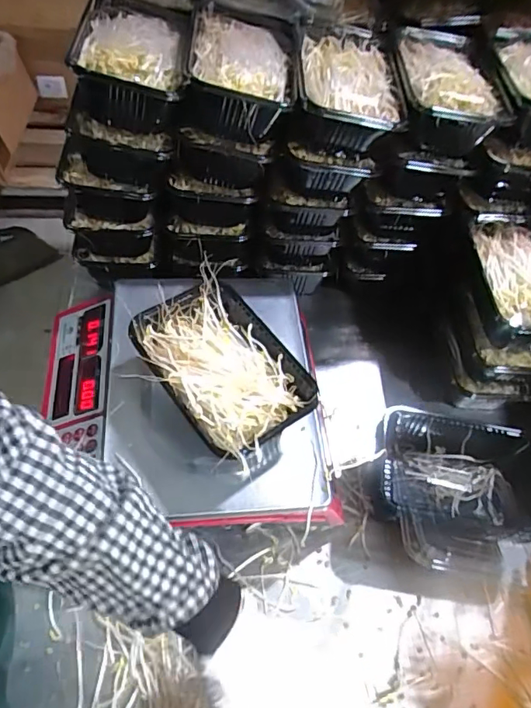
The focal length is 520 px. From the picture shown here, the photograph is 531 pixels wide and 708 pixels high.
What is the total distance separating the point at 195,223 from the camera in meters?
0.68

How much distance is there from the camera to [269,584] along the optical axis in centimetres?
54.9

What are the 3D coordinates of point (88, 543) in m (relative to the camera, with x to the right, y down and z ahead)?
(-0.115, 0.124, 0.336)

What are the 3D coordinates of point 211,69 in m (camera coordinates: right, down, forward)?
(-0.057, -0.303, 0.549)

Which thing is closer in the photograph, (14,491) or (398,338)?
(14,491)

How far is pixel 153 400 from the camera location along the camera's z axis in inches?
20.92

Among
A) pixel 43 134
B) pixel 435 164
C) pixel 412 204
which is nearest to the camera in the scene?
pixel 435 164

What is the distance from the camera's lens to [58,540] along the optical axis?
13.14 inches

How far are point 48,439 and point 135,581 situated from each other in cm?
11.2

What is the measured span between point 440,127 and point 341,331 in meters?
0.30

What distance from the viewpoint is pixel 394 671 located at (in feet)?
1.69

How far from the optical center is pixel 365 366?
2.428ft

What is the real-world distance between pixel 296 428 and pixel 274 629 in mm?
205

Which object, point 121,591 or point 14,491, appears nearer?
point 14,491

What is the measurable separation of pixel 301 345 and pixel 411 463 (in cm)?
19.1

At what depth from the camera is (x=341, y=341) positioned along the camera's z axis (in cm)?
75.8

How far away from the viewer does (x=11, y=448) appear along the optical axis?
30.8 cm

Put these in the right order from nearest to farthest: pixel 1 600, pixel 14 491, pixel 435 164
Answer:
pixel 14 491
pixel 1 600
pixel 435 164

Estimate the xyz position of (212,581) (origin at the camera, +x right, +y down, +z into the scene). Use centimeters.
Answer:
(-3.8, 16.3, 37.0)

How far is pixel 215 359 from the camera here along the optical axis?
513mm

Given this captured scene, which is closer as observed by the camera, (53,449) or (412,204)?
(53,449)

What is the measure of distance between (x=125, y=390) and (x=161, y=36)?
1.323 ft

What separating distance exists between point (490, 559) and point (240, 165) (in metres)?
0.52
